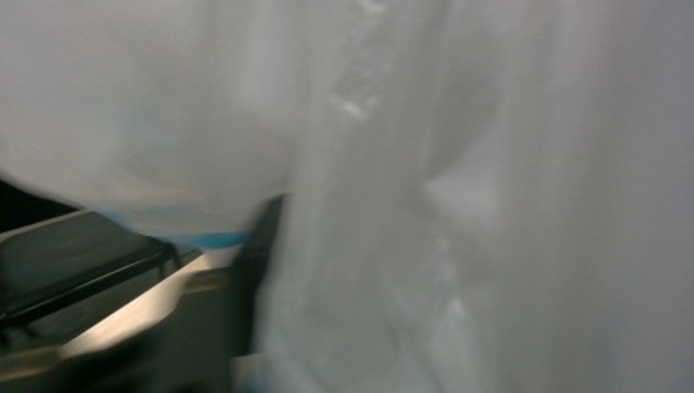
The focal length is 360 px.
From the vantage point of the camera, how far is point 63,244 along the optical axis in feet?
3.394

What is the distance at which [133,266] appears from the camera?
3.201ft

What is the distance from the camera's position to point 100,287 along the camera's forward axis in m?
0.943

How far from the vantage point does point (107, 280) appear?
0.945 metres

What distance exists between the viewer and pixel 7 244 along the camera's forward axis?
1038 millimetres

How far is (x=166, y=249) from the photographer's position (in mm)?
1034

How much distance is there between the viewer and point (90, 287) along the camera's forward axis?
92.7cm

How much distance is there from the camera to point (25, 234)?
1.078 m

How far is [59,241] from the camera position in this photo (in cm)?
104.5

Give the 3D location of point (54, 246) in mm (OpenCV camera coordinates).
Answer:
(-851, 144, 1025)
